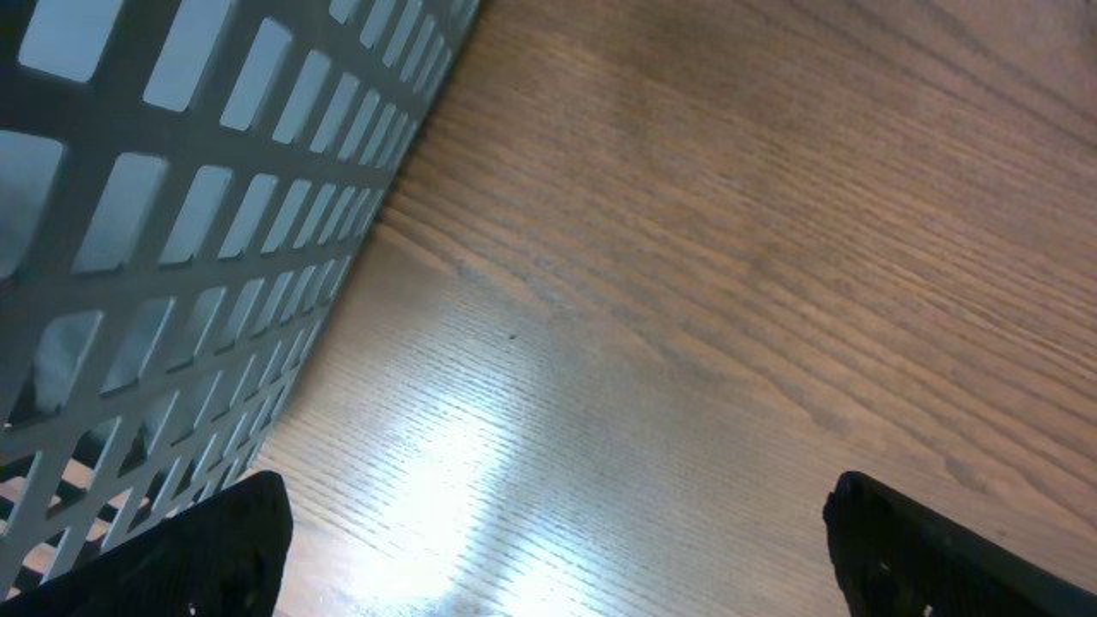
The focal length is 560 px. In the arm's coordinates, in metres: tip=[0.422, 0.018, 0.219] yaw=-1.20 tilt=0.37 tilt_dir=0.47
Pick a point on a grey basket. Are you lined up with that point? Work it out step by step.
Grey basket: pixel (211, 119)
Spot straight below the gripper: (566, 333)
Gap right in the image ~ -0.077 m
Gap up in the image ~ 0.074 m
Image right, in the arm's axes = (cos(yaw), sin(yaw)) = (cos(-1.20), sin(-1.20)) = (0.362, -0.932)
Image up, in the arm's axes = (-sin(yaw), cos(yaw)) = (0.932, 0.362)
Move = gap right * image right + gap up * image up = -0.077 * (0.362, -0.932) + 0.074 * (0.932, 0.362) = (0.041, 0.099) m
Target = tip + move = (0.422, 0.018) + (0.041, 0.099) = (0.463, 0.117) m
Length of the move = sqrt(0.041**2 + 0.099**2) = 0.107 m
Lined up (within 0.02 m)? 0.107 >= 0.02, so no
